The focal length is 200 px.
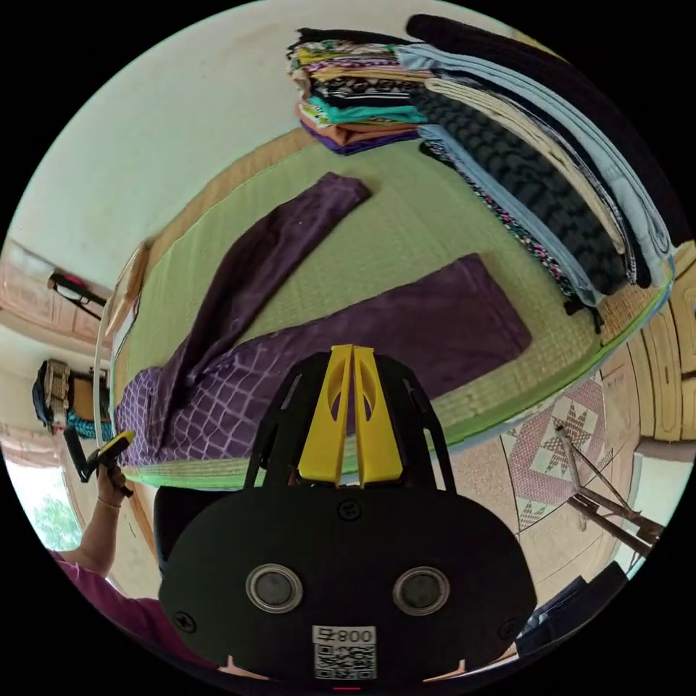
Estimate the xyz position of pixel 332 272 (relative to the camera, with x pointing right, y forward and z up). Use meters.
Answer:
(-0.026, 0.282, 0.117)

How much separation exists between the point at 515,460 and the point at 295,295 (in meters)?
0.941

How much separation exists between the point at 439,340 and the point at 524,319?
0.387ft

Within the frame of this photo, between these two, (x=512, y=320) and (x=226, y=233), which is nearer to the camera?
(x=512, y=320)

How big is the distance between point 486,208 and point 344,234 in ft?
0.775

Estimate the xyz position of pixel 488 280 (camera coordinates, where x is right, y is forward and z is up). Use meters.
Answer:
(0.173, 0.212, 0.092)

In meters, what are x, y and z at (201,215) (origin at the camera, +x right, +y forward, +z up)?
(-0.503, 0.481, 0.464)

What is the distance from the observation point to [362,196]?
0.962 ft

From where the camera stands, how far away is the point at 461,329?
213 mm

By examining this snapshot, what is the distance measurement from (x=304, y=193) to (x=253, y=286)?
0.746 feet

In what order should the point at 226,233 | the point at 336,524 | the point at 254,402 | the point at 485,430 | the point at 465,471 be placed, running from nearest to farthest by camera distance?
the point at 336,524
the point at 485,430
the point at 254,402
the point at 226,233
the point at 465,471

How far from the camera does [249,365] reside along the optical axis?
0.275 meters

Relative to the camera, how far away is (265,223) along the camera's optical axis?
1.058ft

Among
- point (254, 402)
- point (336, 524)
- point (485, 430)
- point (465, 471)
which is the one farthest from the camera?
point (465, 471)

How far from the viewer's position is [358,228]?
0.287 m

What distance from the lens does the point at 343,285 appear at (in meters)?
0.273

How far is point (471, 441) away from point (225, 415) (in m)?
0.330

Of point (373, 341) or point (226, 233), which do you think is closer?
point (373, 341)

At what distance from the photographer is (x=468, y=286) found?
0.716 feet

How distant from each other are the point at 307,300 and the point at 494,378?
0.857 ft

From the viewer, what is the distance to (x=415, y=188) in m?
0.275

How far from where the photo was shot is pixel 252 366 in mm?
274

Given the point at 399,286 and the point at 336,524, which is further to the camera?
the point at 399,286
